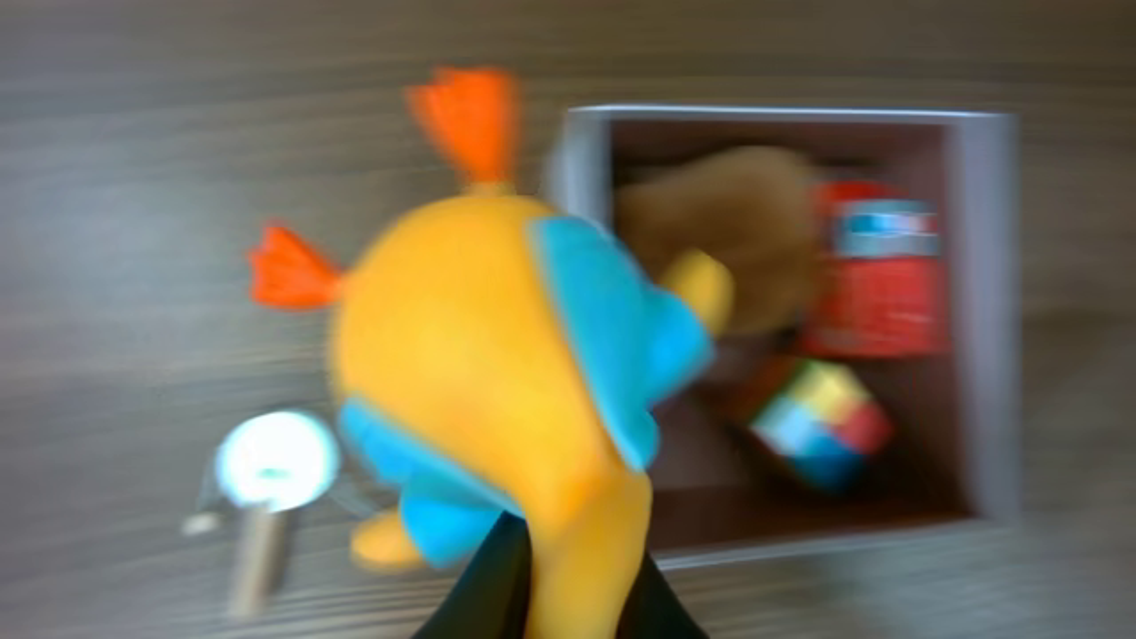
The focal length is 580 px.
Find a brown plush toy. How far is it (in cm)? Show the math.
Pixel: (728, 205)
Endpoints: (628, 243), (817, 238)
Apparent size = sqrt((817 - 628)^2 + (243 - 238)^2) = 189 px
Actual size ≈ 8.9 cm
Depth = focal length * actual size / apparent size = 580 * 8.9 / 189 = 27.3 cm
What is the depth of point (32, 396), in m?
0.283
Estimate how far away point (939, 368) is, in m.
0.279
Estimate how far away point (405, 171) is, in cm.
31.0
